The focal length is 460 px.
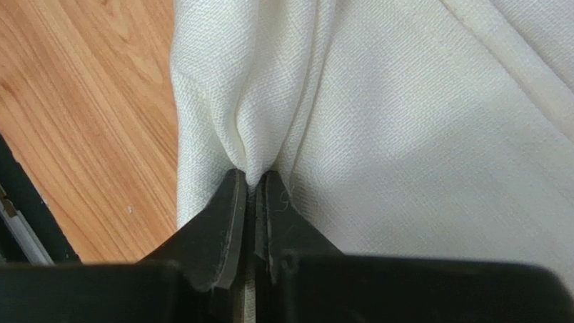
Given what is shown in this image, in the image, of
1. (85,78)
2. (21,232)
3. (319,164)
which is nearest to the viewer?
(319,164)

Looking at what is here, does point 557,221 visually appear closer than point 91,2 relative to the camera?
Yes

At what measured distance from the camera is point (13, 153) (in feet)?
0.621

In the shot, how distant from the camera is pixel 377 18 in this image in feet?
0.419

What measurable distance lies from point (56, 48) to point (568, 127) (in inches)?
6.70

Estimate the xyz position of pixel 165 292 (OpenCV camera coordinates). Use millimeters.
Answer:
(-10, 11, 37)

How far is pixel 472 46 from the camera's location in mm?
123

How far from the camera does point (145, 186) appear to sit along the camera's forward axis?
0.173 m

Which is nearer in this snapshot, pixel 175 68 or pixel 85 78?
pixel 175 68

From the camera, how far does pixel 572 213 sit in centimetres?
12.8

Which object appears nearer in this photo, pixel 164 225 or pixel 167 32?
pixel 167 32

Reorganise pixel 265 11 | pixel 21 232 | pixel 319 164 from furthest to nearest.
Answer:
pixel 21 232 > pixel 319 164 > pixel 265 11

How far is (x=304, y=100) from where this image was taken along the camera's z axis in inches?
5.39

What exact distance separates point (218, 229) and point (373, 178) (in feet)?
0.202

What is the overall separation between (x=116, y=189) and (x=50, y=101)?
0.044 m

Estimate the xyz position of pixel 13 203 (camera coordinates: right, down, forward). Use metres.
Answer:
(-0.137, 0.021, 0.221)

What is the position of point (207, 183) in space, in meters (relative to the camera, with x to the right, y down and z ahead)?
(-0.024, 0.006, 0.137)

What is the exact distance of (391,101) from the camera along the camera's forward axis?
13.3 cm

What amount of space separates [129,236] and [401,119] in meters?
0.115

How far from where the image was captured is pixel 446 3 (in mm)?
123

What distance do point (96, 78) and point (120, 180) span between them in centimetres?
4.0

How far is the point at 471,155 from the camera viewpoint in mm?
131

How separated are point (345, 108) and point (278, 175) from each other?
1.12 inches
